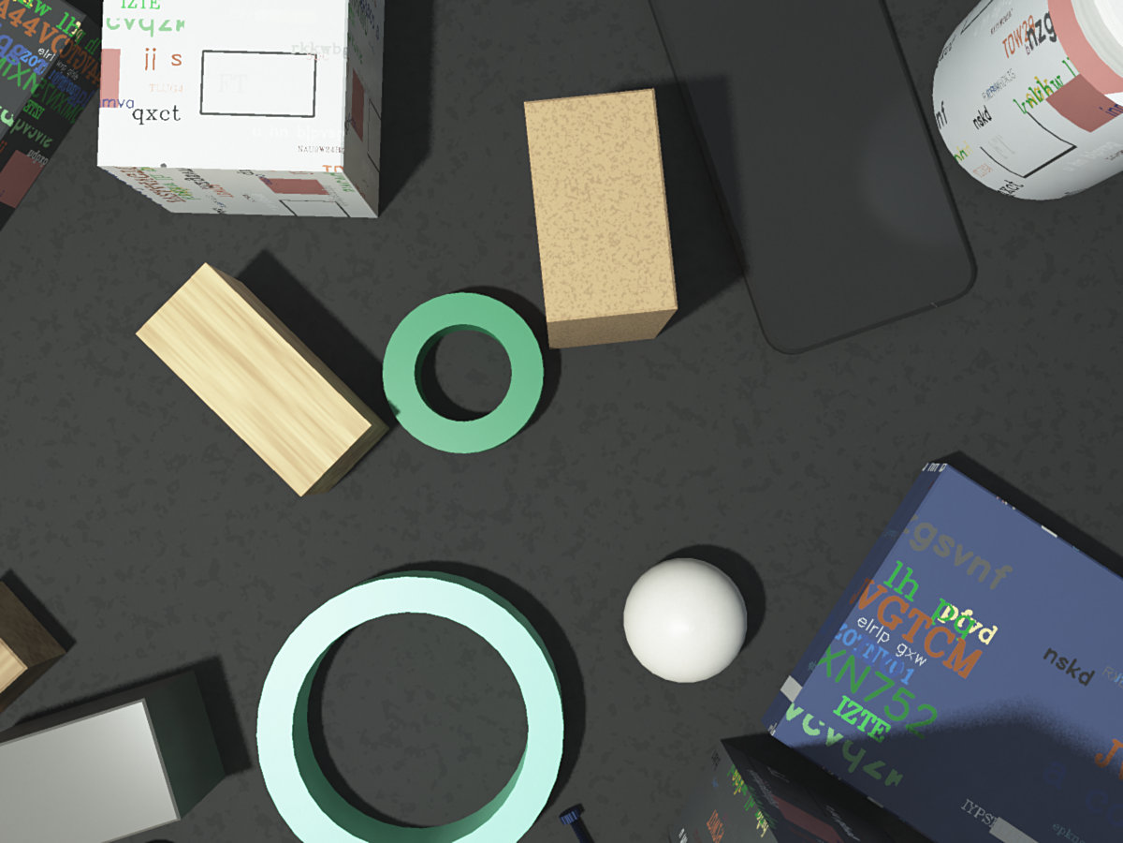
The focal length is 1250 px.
**Measure the ball near <685, 620> to the box near <601, 217>, straight line. In millimeters, please. Spell it out.**
one hundred twenty-eight millimetres

**Please estimate how far the surface at <1120, 681> lies from the surface at <781, 349>. In millimeters, please. Spell it out.**
one hundred fifty-two millimetres

**In this picture, how far from the camera is the box near <601, 217> in millimeters? Spell it out.**
three hundred forty-two millimetres

